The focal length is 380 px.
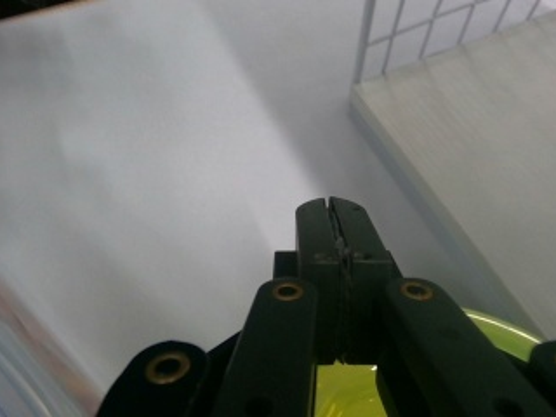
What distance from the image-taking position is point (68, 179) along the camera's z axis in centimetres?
19.4

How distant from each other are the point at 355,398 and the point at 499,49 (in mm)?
190

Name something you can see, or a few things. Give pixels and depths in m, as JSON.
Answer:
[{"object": "pale board", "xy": [537, 146], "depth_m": 0.167}]

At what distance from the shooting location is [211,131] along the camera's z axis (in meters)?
0.203

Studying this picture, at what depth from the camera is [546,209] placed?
0.152 meters

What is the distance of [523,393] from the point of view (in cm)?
4.6

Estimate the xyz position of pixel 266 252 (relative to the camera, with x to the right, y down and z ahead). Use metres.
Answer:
(-0.005, 0.020, 0.169)

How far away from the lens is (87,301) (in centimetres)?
16.4

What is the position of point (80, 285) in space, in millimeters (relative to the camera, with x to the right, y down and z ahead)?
(-86, 34, 168)

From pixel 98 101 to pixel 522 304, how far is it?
0.753 feet

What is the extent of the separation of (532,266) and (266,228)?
0.361 feet

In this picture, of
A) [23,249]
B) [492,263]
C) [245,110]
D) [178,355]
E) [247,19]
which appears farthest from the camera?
[247,19]

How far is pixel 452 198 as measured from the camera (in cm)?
15.7

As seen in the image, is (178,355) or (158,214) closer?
(178,355)

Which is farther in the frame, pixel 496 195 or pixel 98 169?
pixel 98 169

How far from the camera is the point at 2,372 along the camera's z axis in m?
0.153

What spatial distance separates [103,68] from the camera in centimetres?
22.9

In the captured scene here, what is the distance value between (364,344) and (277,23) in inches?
8.60
